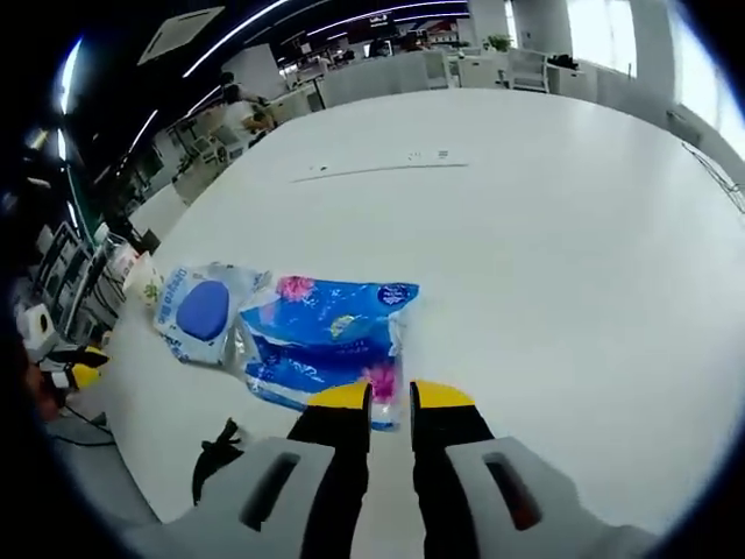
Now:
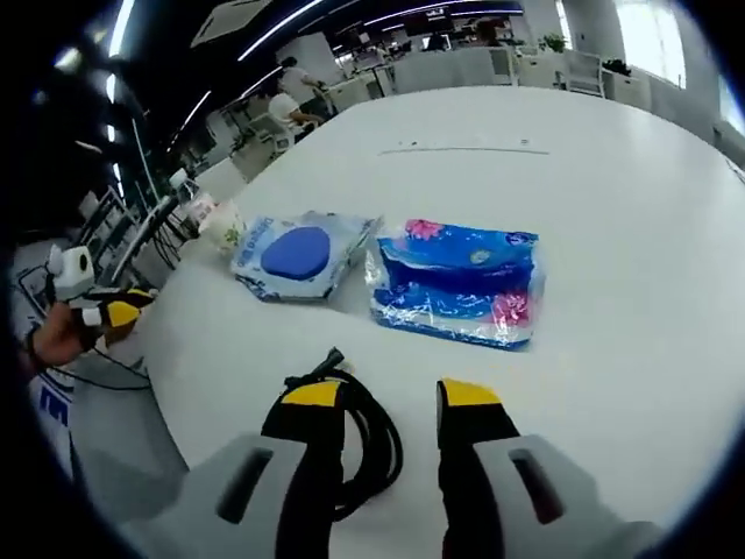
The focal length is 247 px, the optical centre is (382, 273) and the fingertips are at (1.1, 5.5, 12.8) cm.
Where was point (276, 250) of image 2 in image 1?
[187, 307]
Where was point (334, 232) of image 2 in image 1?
[232, 287]
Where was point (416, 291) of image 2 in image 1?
[285, 363]
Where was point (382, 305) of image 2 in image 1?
[256, 379]
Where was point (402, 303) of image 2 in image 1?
[272, 377]
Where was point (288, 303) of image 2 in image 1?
[199, 365]
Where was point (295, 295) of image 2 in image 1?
[200, 358]
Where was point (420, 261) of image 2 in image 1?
[281, 336]
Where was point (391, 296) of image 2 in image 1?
[264, 368]
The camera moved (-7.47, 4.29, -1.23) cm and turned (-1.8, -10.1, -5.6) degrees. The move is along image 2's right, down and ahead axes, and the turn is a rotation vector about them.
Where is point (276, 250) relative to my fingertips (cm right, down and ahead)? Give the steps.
Same point in image 1: (187, 307)
Lens distortion: too large to triangulate
Estimated depth: about 29.2 cm
Right of the camera: about -13.5 cm
Down from the camera: about -2.8 cm
Offset = (right, down, depth) - fingertips = (-13.5, -2.8, 29.2) - (1.1, 5.5, 12.8) = (-14.6, -8.3, 16.4) cm
Between the fingers? no
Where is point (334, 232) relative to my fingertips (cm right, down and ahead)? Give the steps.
Same point in image 1: (232, 287)
Lens distortion: too large to triangulate
Estimated depth: about 27.4 cm
Right of the camera: about -5.5 cm
Down from the camera: about -4.6 cm
Offset = (right, down, depth) - fingertips = (-5.5, -4.6, 27.4) - (1.1, 5.5, 12.8) = (-6.6, -10.1, 14.6) cm
Between the fingers? no
